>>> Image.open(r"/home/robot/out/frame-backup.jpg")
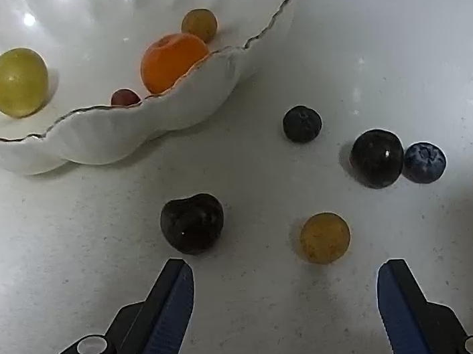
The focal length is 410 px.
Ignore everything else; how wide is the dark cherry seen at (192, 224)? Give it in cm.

2.9 centimeters.

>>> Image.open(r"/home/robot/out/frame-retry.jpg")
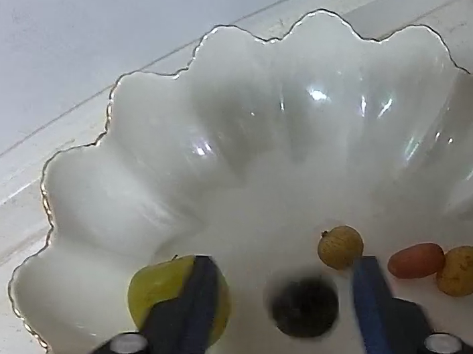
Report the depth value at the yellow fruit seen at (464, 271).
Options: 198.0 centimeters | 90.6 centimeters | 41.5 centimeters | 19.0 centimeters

19.0 centimeters

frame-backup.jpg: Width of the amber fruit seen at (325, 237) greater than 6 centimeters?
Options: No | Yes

No

